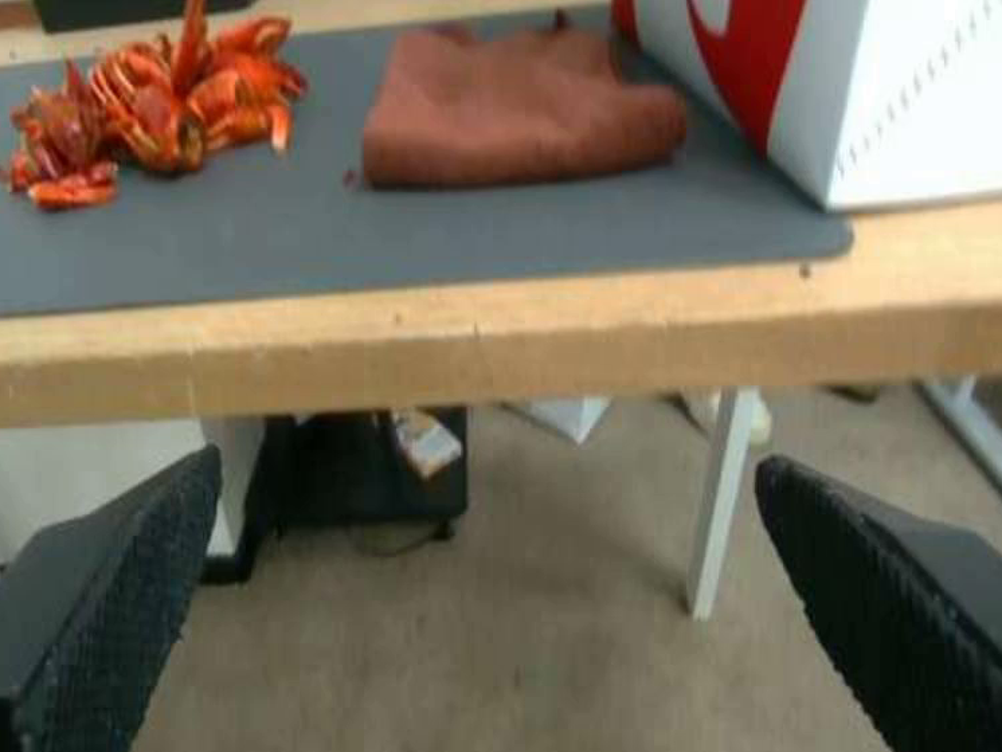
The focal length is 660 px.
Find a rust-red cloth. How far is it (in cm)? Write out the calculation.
Pixel: (533, 105)
Edge pixels: (372, 106), (684, 106)
Span in pixels = 684 - 372 = 312 px
Physical span ~ 14.8 cm
Distance = focal length * physical span / span in pixels = 660 * 14.8 / 312 = 31.3 cm
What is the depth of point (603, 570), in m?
1.233
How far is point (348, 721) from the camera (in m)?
1.070
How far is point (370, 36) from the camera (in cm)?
57.2
